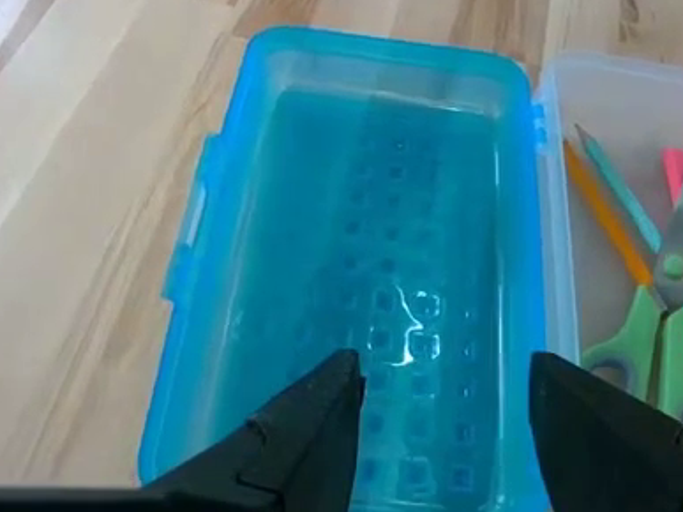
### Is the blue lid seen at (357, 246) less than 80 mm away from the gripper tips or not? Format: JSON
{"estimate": false}

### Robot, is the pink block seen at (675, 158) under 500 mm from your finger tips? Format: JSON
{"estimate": true}

